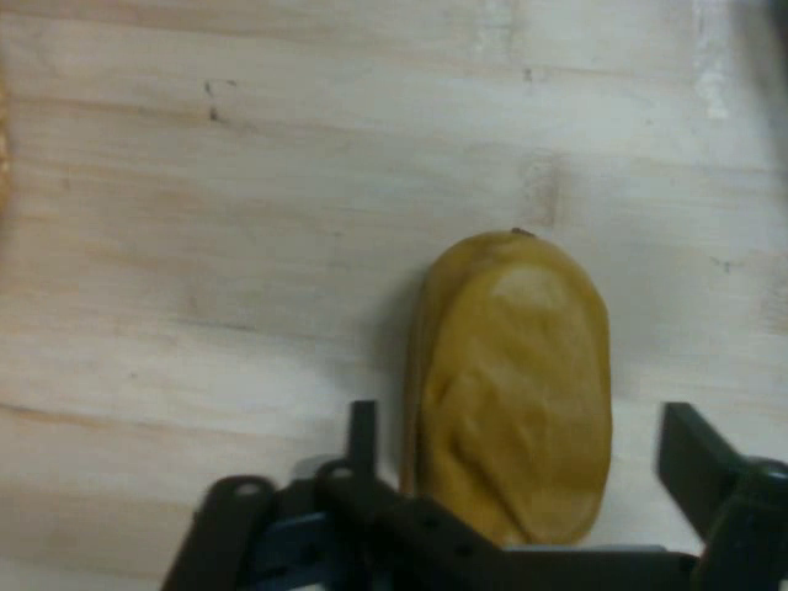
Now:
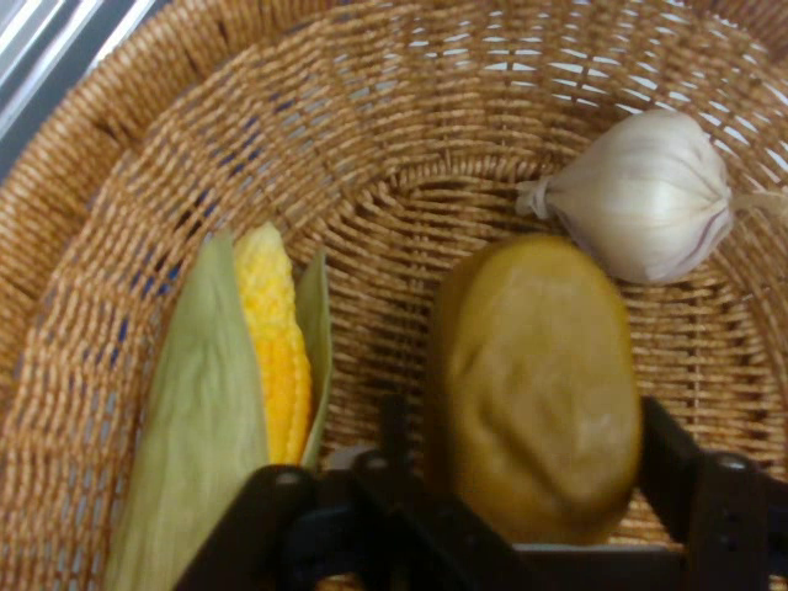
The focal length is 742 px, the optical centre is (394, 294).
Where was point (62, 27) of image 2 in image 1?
out of view
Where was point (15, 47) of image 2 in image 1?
out of view
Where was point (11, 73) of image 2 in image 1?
out of view
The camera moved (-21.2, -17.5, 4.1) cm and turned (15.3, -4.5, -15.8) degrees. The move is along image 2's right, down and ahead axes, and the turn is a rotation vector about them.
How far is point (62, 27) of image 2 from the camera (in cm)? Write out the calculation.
Same point in image 1: out of view, so can't triangulate
Depth ≈ 28.6 cm
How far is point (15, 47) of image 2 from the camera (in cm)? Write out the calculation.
Same point in image 1: out of view, so can't triangulate
Depth ≈ 28.0 cm
